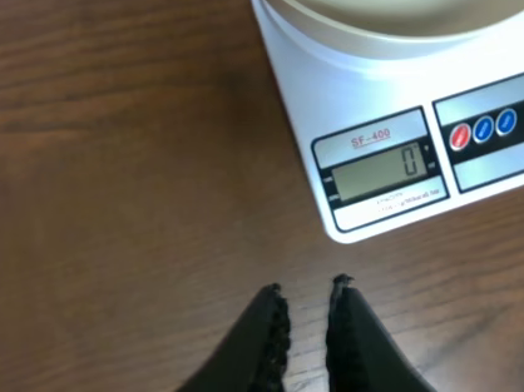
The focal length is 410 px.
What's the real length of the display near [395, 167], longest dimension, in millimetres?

51 millimetres.

